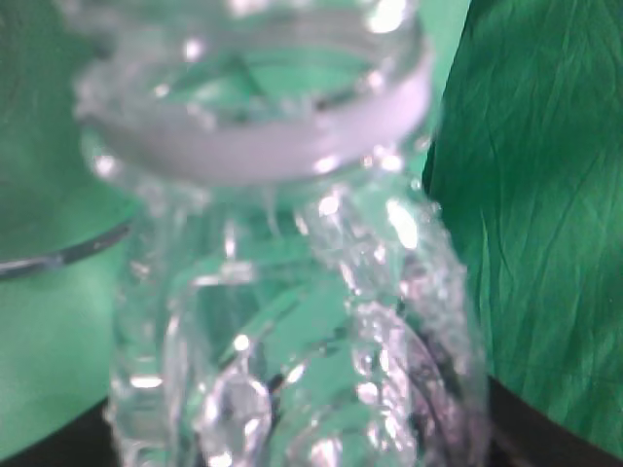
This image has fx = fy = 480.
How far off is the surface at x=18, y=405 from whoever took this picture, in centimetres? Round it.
It's about 15 cm away.
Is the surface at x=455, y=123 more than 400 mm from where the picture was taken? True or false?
true
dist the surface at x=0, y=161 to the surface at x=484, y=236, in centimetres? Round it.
~38 cm
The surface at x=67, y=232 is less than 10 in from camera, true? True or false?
true
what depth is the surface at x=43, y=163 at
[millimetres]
143 mm.
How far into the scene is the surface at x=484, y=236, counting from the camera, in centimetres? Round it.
Depth: 43 cm.
